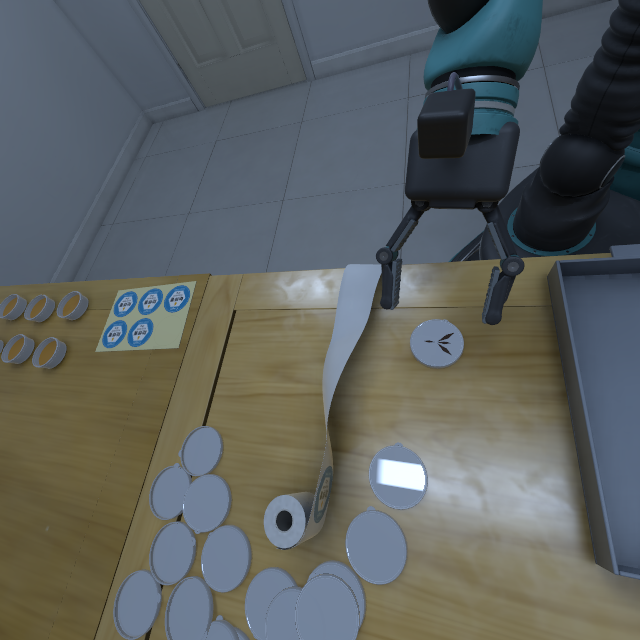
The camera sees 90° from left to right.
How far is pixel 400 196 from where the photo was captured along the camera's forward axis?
55.38 inches

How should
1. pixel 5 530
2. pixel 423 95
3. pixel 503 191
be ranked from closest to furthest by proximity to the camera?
pixel 503 191 → pixel 5 530 → pixel 423 95

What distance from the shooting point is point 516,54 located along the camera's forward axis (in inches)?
7.78

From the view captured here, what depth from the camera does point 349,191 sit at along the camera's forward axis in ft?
4.971

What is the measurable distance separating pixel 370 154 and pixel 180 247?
110.5 centimetres

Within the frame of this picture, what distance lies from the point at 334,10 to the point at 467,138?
2.176 meters

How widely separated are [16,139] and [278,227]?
4.811 ft

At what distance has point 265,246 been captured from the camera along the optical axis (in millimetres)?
1535

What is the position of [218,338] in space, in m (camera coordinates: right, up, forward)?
(-0.139, -0.025, 0.435)

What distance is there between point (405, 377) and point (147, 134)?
9.490 ft

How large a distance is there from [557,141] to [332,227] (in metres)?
0.952

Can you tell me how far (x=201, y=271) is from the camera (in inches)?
63.01

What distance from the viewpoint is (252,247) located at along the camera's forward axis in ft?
5.116

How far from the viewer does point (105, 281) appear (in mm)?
567

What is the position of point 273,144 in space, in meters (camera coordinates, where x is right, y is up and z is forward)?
(-0.272, 1.025, 1.860)

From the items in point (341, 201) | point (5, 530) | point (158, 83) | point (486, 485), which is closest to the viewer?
point (486, 485)

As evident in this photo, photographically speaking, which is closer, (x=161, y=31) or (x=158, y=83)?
(x=161, y=31)

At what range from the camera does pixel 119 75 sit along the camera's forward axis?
216.2 centimetres

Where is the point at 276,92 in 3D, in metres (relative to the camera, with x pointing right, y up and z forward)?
(-0.285, 1.492, 2.089)

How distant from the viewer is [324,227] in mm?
1469

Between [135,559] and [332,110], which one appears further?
[332,110]

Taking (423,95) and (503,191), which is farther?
(423,95)

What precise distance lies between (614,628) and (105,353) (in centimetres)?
62.1
